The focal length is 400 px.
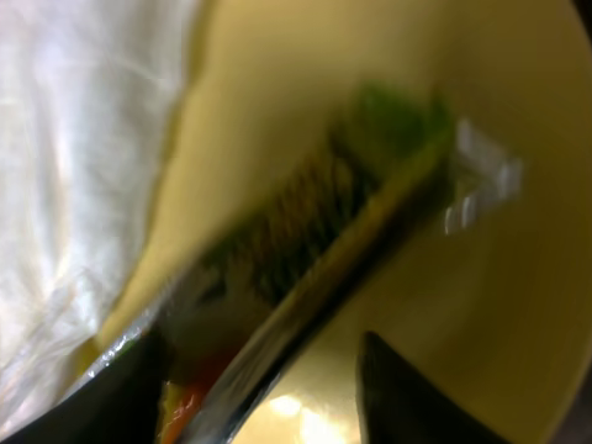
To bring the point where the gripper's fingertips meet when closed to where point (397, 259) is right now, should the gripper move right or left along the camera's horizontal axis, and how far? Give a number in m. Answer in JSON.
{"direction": "right", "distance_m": 0.035}

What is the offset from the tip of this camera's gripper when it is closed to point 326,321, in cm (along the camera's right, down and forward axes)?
(1.7, -1.0, 0.6)

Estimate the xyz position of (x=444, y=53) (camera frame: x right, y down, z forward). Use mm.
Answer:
(35, -40, 99)

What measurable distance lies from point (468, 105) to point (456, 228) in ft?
0.097

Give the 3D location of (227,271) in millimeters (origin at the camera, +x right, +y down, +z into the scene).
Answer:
(-16, 12, 92)

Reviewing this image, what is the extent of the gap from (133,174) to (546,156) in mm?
103

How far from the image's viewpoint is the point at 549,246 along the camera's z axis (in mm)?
99

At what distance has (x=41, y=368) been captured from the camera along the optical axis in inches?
4.25

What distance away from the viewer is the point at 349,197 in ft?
0.314

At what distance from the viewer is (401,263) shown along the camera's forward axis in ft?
0.342

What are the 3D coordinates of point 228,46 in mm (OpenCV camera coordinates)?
(-18, -47, 106)

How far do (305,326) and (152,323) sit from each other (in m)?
0.038

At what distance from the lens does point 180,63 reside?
0.106 m

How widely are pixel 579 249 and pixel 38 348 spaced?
0.468 ft

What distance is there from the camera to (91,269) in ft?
0.351

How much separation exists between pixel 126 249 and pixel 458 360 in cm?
9.2

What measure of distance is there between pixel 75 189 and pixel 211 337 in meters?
0.056

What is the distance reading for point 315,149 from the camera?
0.104 m

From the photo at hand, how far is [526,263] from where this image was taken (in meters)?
0.100

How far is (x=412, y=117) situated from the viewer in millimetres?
100

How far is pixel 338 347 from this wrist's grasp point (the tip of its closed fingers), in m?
0.023
